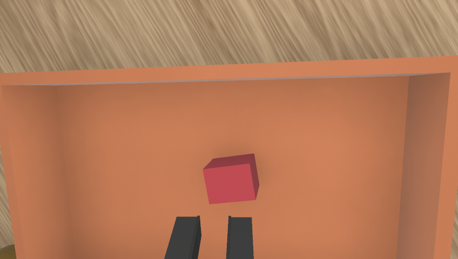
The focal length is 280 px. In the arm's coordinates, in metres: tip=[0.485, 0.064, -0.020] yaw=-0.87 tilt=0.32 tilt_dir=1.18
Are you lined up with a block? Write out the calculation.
Block: at (231, 179)
Where the gripper would land: (238, 177)
Offset right in the picture ~ -0.004 m
Offset up in the picture ~ -0.002 m
Picture right, in the arm's axes = (cos(yaw), sin(yaw)) = (cos(-0.87), sin(-0.87)) = (0.645, -0.764)
Picture up, in the arm's axes = (-sin(yaw), cos(yaw)) = (0.764, 0.645)
Move = offset right * picture right + offset up * picture up = -0.004 * (0.645, -0.764) + (-0.002) * (0.764, 0.645) = (-0.004, 0.002) m
New position = tip + move = (0.485, 0.064) + (-0.004, 0.002) = (0.481, 0.066) m
Distance to move = sqrt((-0.004)**2 + 0.002**2) = 0.004 m
Lined up (within 0.02 m)? 0.004 < 0.02, so yes
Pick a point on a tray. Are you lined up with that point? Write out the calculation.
Tray: at (300, 134)
Where the gripper would land: (238, 177)
Offset right in the picture ~ 0.035 m
Offset up in the picture ~ 0.021 m
Picture right, in the arm's axes = (cos(yaw), sin(yaw)) = (cos(-0.87), sin(-0.87)) = (0.645, -0.764)
Picture up, in the arm's axes = (-sin(yaw), cos(yaw)) = (0.764, 0.645)
Move = offset right * picture right + offset up * picture up = 0.035 * (0.645, -0.764) + 0.021 * (0.764, 0.645) = (0.039, -0.013) m
New position = tip + move = (0.485, 0.064) + (0.039, -0.013) = (0.524, 0.051) m
Distance to move = sqrt(0.039**2 + (-0.013)**2) = 0.041 m
Lined up (within 0.02 m)? 0.041 >= 0.02, so no
